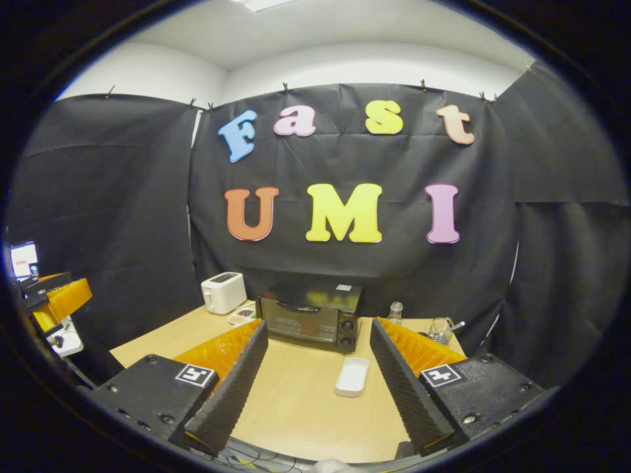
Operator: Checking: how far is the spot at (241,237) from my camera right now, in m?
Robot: 1.077 m
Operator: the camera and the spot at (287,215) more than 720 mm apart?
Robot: yes
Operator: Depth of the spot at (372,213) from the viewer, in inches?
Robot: 37.0 in
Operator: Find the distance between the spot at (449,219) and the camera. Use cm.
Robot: 83.5 cm
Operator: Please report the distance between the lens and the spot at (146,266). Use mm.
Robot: 800 mm
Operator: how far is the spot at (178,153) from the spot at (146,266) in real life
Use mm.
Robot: 713 mm
